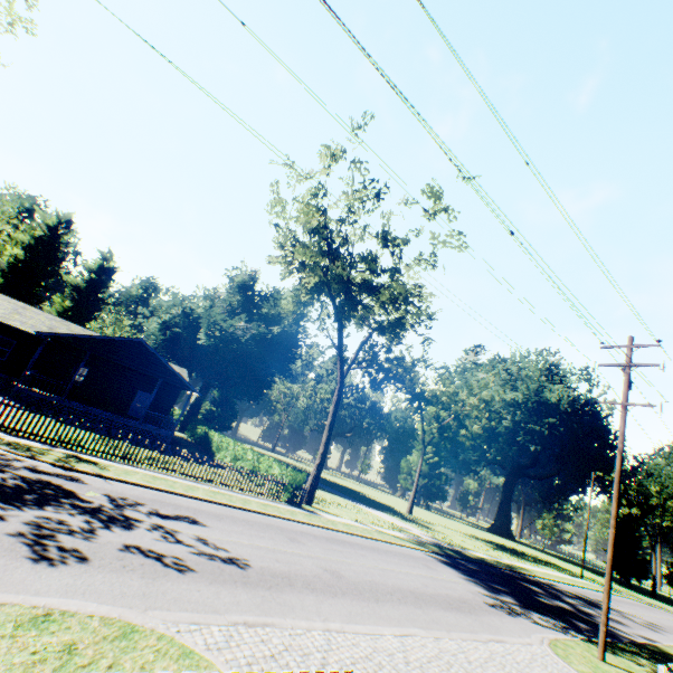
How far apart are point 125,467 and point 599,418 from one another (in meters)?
72.4

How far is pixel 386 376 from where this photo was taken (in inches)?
1152

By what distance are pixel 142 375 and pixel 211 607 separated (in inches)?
1125

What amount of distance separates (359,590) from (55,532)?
7920mm

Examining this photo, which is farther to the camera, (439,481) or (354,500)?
(439,481)

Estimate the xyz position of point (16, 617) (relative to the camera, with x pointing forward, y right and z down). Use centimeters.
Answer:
(459, -414, 365)

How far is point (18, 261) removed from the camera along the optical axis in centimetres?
5308

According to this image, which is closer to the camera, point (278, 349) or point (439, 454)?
point (278, 349)

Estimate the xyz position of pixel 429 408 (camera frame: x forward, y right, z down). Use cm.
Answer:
(7688, 2030, 1574)

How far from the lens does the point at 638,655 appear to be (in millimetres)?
13826

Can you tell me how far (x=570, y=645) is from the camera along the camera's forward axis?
11941 millimetres

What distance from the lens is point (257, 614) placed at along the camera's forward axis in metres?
6.92

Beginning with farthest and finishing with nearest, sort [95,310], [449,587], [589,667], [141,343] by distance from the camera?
[95,310]
[141,343]
[449,587]
[589,667]

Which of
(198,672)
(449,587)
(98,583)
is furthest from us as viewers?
(449,587)

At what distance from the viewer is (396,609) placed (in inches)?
387

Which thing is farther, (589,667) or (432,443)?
(432,443)

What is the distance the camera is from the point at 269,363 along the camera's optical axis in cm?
4783

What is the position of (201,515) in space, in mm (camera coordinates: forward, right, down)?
(12359, -4675, 6267)

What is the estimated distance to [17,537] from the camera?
6.78 metres

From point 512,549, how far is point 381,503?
18.9m

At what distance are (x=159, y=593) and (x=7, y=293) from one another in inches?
2521

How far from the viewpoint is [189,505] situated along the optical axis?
1311 cm

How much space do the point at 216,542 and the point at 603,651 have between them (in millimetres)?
13144
